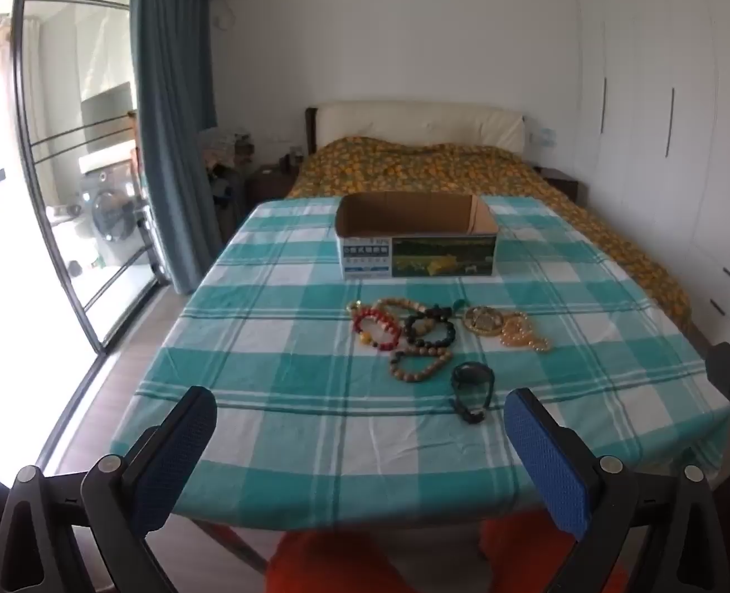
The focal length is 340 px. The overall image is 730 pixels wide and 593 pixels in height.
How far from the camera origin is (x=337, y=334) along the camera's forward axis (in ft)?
1.584

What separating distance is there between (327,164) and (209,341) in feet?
6.602

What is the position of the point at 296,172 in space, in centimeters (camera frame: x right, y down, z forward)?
(-55.0, -99.5, 260.4)

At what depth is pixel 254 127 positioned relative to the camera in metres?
2.486

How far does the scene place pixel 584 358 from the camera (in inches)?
16.24

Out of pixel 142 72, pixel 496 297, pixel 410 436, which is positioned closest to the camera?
pixel 410 436

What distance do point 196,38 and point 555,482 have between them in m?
2.963

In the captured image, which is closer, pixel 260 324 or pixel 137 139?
pixel 260 324

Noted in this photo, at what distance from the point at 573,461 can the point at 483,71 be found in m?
2.969

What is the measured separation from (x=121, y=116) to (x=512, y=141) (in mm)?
2815

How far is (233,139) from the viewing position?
7.438 ft

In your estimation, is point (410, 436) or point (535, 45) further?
point (535, 45)

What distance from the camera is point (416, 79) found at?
2282 mm

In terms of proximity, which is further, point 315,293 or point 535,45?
point 535,45

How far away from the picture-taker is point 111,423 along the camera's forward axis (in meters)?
1.129

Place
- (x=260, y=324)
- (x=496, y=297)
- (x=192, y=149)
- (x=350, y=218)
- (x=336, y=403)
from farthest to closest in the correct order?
(x=192, y=149)
(x=350, y=218)
(x=496, y=297)
(x=260, y=324)
(x=336, y=403)

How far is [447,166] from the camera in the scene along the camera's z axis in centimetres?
222.4

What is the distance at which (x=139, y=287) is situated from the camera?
191.6 cm

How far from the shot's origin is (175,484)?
0.073 metres

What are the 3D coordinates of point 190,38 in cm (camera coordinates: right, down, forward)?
(-126.6, -188.6, 174.0)

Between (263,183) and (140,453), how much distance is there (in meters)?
2.733

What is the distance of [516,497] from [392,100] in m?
2.696

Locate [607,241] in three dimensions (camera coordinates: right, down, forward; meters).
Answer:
(1.176, -0.264, 1.355)
